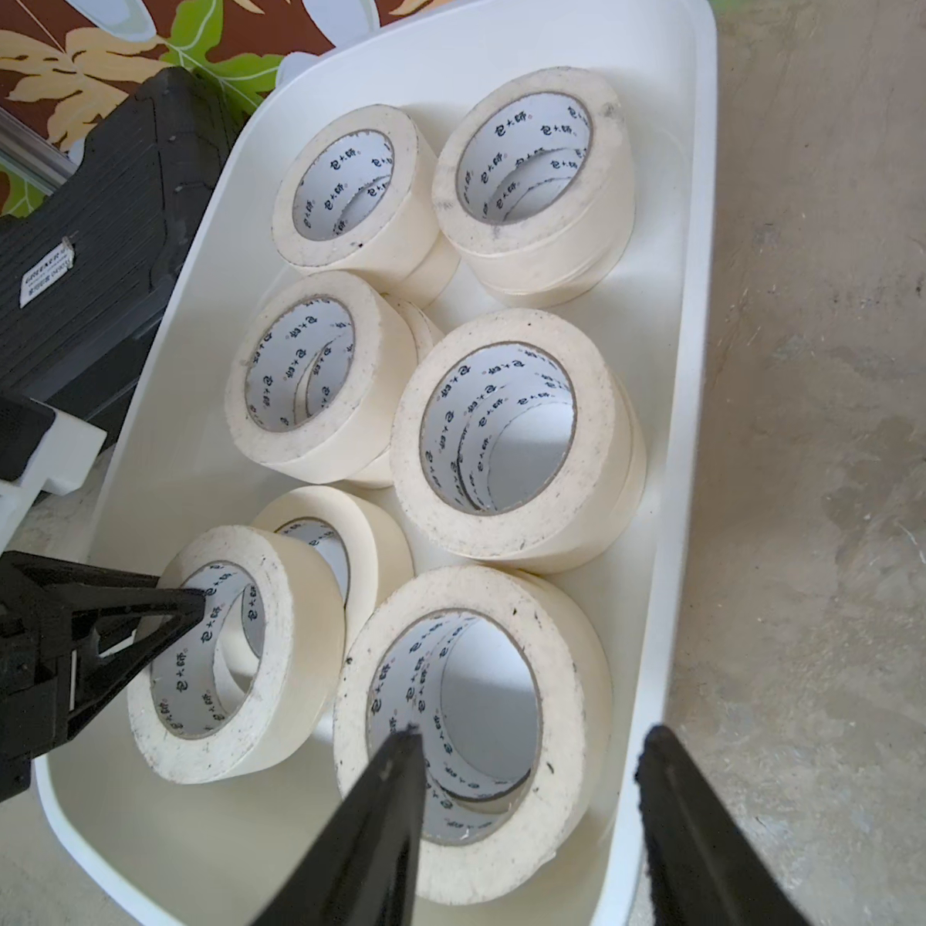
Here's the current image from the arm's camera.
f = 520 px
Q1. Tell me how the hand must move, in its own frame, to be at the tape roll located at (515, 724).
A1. 0.6 cm to the left; 14.8 cm down; 12.4 cm forward.

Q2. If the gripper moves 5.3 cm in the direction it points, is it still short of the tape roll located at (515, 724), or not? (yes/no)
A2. Yes.

